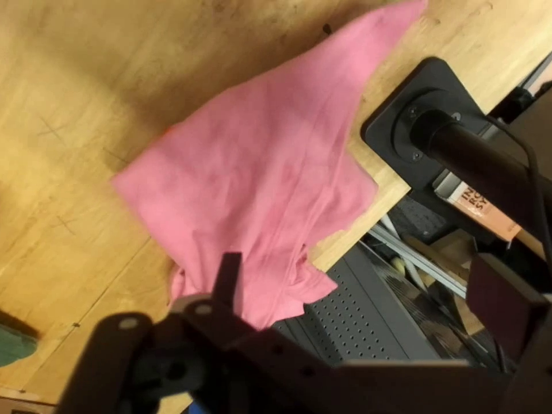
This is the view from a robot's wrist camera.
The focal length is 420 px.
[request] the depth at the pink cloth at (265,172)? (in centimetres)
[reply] 24.5 centimetres
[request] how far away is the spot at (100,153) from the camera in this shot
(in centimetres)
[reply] 26.8 centimetres
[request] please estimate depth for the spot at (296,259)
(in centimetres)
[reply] 29.3 centimetres
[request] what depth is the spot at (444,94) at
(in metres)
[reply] 0.302 metres
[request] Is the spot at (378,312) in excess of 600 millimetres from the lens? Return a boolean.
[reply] true
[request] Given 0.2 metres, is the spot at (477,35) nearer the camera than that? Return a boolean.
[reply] false
